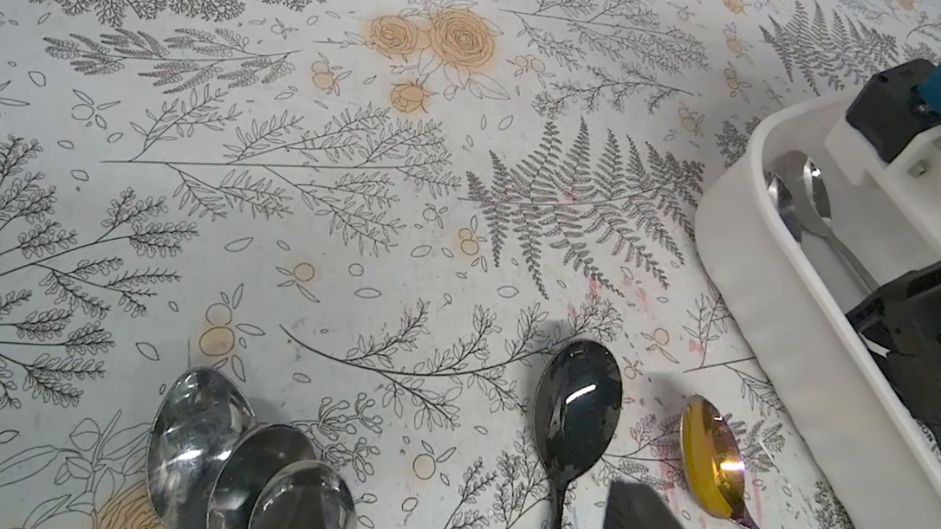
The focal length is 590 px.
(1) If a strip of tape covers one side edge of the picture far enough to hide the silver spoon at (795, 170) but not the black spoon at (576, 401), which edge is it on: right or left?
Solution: right
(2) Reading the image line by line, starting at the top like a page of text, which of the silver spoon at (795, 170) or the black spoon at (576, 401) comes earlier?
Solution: the silver spoon
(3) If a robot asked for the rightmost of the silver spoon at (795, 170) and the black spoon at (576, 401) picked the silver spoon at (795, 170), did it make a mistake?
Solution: no
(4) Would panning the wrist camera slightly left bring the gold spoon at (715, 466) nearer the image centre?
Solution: no
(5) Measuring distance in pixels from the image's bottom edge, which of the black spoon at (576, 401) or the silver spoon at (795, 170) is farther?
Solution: the silver spoon
